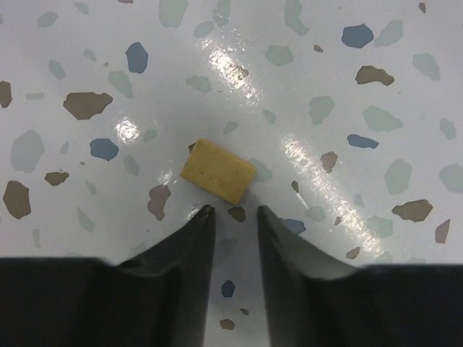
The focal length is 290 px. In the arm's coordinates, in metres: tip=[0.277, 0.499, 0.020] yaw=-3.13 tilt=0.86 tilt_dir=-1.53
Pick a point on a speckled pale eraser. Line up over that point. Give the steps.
Speckled pale eraser: at (211, 168)
Spot straight below the gripper: (234, 211)
Gap right in the picture: about -0.011 m
Gap up in the picture: about 0.022 m
Picture right, in the arm's axes = (cos(yaw), sin(yaw)) = (cos(-3.13), sin(-3.13)) = (-1.000, -0.012)
Picture up, in the arm's axes = (-sin(yaw), cos(yaw)) = (0.012, -1.000)
Move = gap right * picture right + gap up * picture up = -0.011 * (-1.000, -0.012) + 0.022 * (0.012, -1.000) = (0.011, -0.022) m
New position = tip + move = (0.277, 0.499) + (0.011, -0.022) = (0.288, 0.477) m
Length of the move = sqrt(0.011^2 + (-0.022)^2) = 0.025 m
Lined up before moving (within 0.02 m)? 0.025 >= 0.02, so no
